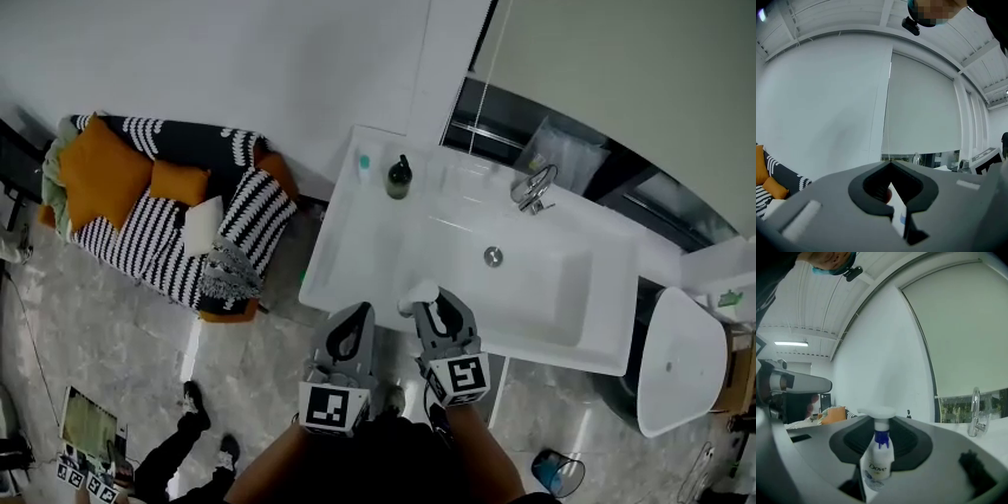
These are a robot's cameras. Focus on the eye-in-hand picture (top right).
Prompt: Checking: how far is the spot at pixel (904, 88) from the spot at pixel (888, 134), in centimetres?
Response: I'd say 61.3 cm.

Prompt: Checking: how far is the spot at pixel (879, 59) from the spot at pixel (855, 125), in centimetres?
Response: I'd say 77.8 cm.

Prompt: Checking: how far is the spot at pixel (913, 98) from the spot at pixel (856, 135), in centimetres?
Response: I'd say 80.3 cm.

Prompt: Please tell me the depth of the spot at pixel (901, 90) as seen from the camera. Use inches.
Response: That's 33.7 in.

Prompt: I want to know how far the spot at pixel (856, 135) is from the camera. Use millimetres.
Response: It's roughly 567 mm from the lens.

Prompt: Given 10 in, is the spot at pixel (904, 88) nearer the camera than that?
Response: no

